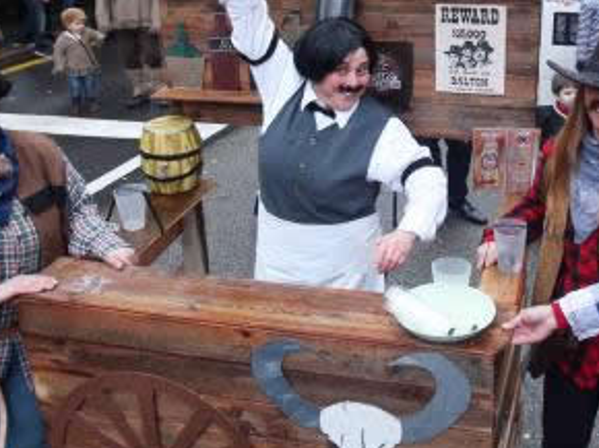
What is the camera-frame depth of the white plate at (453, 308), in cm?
255.3
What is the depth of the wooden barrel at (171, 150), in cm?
406.6
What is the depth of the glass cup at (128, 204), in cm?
374.8
